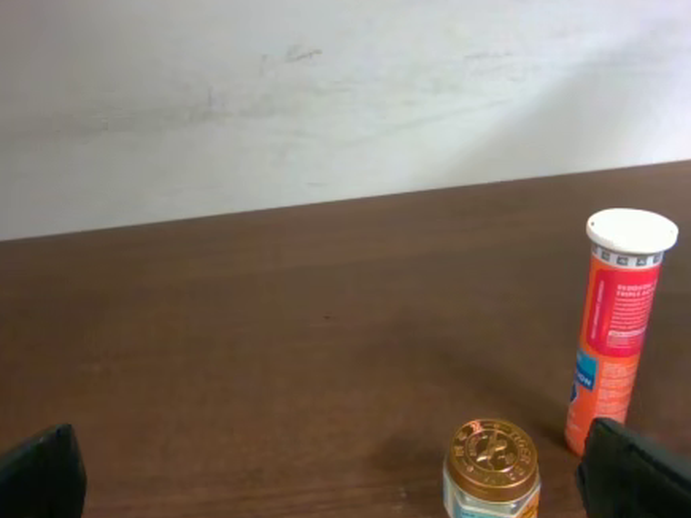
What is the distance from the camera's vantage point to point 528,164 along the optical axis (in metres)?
0.622

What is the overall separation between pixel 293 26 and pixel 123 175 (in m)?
0.273

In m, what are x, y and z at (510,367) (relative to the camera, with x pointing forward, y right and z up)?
(0.347, 0.111, -0.073)

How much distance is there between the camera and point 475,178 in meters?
0.629

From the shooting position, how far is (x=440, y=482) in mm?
276

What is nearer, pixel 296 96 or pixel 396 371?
pixel 396 371

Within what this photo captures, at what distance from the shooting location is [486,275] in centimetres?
45.0

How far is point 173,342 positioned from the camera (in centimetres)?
42.1

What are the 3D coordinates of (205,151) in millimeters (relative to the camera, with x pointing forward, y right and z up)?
(615, -167, 128)

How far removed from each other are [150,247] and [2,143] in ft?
0.744

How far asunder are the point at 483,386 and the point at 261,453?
14.7cm

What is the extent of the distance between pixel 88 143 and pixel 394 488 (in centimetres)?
53.9

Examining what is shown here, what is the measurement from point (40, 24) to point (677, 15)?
0.675 m

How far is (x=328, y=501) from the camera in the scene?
27.4 cm

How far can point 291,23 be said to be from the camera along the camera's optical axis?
54.8cm

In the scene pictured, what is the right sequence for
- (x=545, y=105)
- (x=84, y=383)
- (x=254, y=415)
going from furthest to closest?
(x=545, y=105), (x=84, y=383), (x=254, y=415)

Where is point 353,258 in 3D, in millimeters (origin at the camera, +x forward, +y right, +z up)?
(505, 8, 1)

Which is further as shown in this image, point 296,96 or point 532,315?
point 296,96

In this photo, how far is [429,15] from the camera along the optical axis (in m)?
0.545

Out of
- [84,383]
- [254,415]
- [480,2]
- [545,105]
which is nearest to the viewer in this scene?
[254,415]

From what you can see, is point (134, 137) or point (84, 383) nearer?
point (84, 383)

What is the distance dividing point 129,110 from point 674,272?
57.4 cm

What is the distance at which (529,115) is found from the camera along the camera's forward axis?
59.4 centimetres
